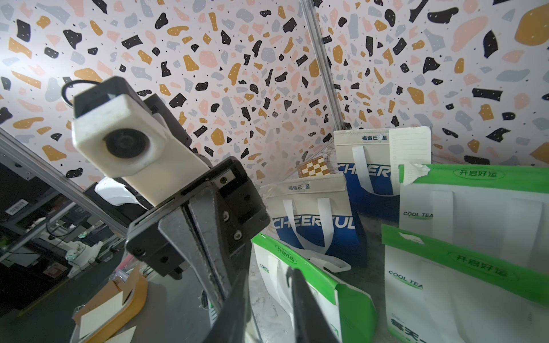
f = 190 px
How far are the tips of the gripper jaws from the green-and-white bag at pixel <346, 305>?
About 23.8cm.
